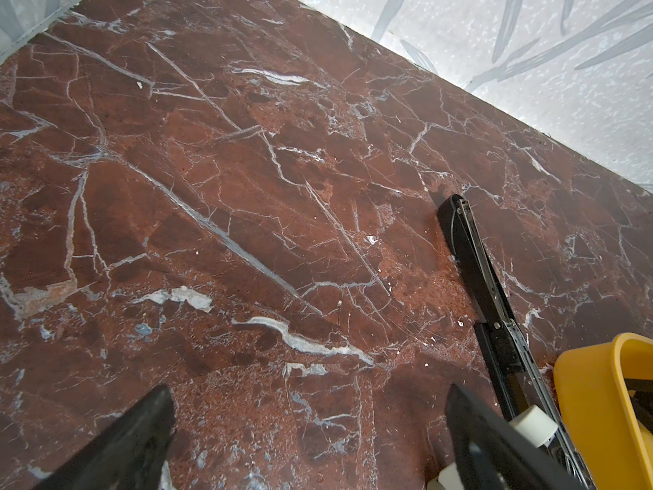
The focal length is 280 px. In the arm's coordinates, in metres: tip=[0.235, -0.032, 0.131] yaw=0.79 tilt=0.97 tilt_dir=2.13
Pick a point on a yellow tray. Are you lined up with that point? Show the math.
Yellow tray: at (629, 462)
Where the gripper would land if lowered vertically: (250, 398)
Offset right in the picture ≈ 0.297 m
Offset up in the picture ≈ -0.046 m
Picture right, in the arm's axes = (cos(yaw), sin(yaw)) = (cos(0.79), sin(0.79)) = (0.704, 0.710)
Picture up, in the arm's axes = (-sin(yaw), cos(yaw)) = (-0.710, 0.704)
Move = offset right × picture right + offset up × picture up = 0.297 × (0.704, 0.710) + (-0.046) × (-0.710, 0.704) = (0.242, 0.178) m
New position = tip + move = (0.235, -0.032) + (0.242, 0.178) = (0.477, 0.146) m
Distance to move = √(0.242² + 0.178²) = 0.300 m
Lined up (within 0.02 m)? 0.300 ≥ 0.02, so no
